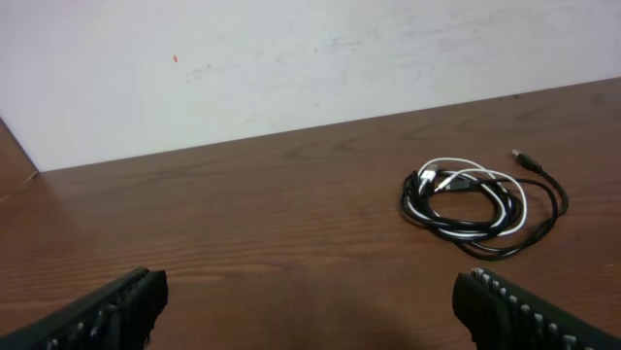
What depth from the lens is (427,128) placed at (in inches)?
21.20

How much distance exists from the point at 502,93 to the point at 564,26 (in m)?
0.14

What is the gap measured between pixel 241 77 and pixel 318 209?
0.988ft

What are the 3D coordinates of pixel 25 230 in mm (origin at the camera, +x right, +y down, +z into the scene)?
(-425, 81, 460)

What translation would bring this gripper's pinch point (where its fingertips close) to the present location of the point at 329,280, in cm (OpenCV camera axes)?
(1.6, 6.6, 20.6)

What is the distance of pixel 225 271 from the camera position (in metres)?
0.33

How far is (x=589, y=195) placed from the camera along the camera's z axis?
0.35m

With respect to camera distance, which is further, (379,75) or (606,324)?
(379,75)

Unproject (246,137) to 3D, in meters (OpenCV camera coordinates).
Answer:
(-0.130, -0.074, 0.618)

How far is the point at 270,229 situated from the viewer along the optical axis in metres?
0.38

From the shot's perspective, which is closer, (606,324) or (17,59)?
(606,324)

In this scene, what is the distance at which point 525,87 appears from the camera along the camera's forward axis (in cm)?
59.2

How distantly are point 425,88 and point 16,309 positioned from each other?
65.4cm

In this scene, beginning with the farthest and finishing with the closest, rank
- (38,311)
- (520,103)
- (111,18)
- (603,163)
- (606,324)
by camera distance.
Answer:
(520,103) > (111,18) > (603,163) > (38,311) > (606,324)

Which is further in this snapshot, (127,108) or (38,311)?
(127,108)

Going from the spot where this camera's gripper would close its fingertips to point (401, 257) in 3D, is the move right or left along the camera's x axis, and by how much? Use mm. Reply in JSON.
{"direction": "right", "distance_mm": 88}

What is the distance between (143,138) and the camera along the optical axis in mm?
607

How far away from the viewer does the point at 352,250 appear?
0.33 meters

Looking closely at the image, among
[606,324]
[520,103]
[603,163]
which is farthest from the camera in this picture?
[520,103]

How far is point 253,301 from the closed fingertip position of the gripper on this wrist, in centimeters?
22.2

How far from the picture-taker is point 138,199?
19.16 inches

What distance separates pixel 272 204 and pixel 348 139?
19.9 centimetres

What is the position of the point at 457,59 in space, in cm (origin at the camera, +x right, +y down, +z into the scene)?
(25.8, -20.7, 56.1)

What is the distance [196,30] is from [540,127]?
572 mm

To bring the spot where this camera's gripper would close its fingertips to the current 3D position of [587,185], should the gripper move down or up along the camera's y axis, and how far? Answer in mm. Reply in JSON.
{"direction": "up", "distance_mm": 23}

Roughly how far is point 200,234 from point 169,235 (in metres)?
0.04

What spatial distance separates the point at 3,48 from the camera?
51.7 centimetres
